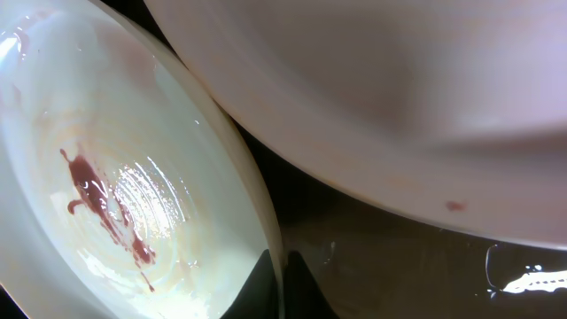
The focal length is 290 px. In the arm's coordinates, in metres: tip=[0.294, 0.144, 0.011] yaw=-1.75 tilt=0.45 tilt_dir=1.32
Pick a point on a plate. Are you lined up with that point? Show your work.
Plate: at (314, 66)
Going straight down, the gripper lands at: (301, 233)
Error right in the picture ≈ 0.002 m
Error up in the picture ≈ 0.061 m
Picture right, in the arm's axes = (cos(yaw), sin(yaw)) = (cos(-1.75), sin(-1.75)) = (-0.178, -0.984)
Picture up, in the arm's axes = (-sin(yaw), cos(yaw)) = (0.984, -0.178)
Move = error right · picture right + error up · picture up = 0.002 · (-0.178, -0.984) + 0.061 · (0.984, -0.178) = (0.060, -0.013) m
Goal = tip + move = (0.294, 0.144) + (0.060, -0.013) = (0.354, 0.131) m
Length of the move = √(0.060² + (-0.013)²) = 0.061 m
Lined up (within 0.02 m)? 0.061 ≥ 0.02, so no
